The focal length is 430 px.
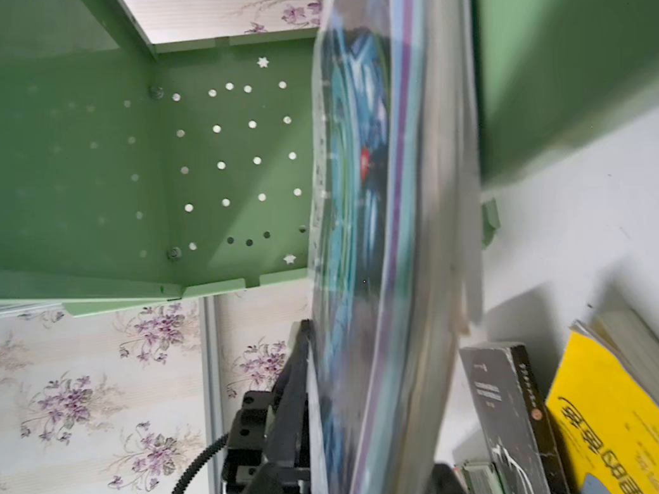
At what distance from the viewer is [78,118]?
0.797 ft

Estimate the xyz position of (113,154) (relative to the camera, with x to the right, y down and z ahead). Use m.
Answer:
(-0.140, -0.056, 0.282)

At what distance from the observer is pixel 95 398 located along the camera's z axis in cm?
84.5

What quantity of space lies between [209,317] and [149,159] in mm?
569

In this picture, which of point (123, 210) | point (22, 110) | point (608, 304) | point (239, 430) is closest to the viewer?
point (22, 110)

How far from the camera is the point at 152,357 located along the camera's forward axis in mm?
868

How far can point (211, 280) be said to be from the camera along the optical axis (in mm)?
368

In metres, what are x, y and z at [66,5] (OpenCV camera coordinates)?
(-0.147, -0.126, 0.242)

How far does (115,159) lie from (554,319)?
12.44 inches

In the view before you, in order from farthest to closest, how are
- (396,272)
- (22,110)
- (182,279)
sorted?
(182,279)
(22,110)
(396,272)

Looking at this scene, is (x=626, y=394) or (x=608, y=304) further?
(x=608, y=304)

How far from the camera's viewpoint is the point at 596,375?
0.728ft

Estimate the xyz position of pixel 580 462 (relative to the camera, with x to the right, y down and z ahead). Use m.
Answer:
(0.157, 0.126, 0.262)

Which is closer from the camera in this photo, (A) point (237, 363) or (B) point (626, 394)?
(B) point (626, 394)

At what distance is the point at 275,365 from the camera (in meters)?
0.864

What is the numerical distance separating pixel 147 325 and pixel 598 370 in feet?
2.770

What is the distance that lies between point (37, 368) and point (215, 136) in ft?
2.457

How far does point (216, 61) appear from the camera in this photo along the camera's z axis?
37.5 centimetres

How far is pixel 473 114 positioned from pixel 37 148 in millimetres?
202

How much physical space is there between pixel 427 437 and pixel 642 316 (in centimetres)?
18.6

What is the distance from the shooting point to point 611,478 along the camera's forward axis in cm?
23.1

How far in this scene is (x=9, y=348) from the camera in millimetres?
870

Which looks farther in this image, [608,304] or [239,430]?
[239,430]
